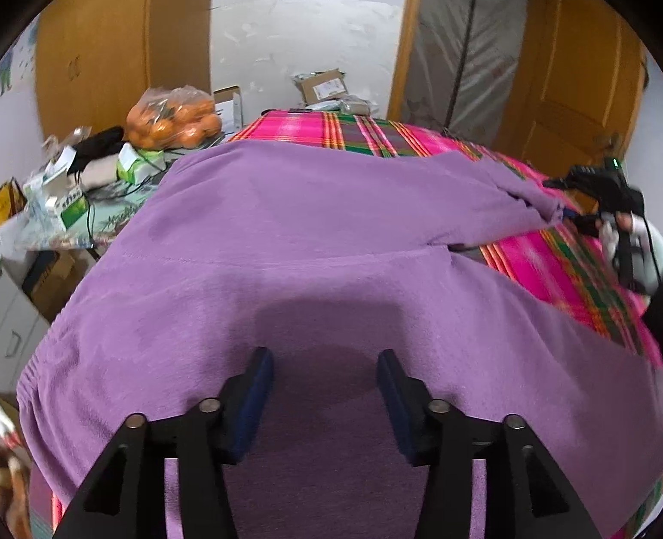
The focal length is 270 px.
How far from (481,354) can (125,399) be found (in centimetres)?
19.5

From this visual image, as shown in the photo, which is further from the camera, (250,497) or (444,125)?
(444,125)

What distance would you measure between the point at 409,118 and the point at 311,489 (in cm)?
180.0

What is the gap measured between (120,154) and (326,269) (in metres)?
0.71

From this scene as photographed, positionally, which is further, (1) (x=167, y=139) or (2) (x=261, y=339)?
(1) (x=167, y=139)

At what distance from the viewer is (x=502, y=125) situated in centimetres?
132.9

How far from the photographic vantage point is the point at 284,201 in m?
0.21

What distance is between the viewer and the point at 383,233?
0.19 meters

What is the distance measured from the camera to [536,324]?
14.3 centimetres

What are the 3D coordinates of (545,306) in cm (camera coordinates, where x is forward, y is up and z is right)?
(15.2, -2.4, 16.3)

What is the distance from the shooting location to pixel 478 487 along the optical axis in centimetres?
7.8

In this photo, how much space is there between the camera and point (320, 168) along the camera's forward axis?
0.26 metres

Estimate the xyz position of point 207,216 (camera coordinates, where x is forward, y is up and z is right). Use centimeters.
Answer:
(18.8, 4.2, -9.6)

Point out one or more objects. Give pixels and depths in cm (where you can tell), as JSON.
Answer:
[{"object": "side table", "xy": [106, 205], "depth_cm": 43.4}, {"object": "wooden wardrobe", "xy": [93, 55]}]

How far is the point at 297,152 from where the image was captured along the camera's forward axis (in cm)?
27.5

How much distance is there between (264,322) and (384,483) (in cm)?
9.8

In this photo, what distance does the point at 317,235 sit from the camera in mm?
183

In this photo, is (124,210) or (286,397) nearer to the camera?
(286,397)
